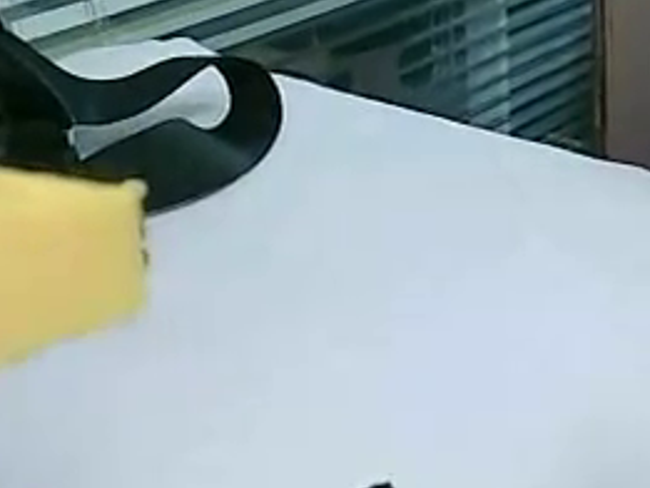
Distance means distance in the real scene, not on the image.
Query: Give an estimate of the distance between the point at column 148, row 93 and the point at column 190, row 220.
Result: That's roughly 3.2 inches.
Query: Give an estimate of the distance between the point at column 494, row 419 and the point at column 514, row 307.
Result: That's roughly 2.9 inches.
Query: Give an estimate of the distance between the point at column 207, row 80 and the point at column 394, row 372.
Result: That's roughly 10.8 inches.
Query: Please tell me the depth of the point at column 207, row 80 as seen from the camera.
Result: 25.1 inches or so.
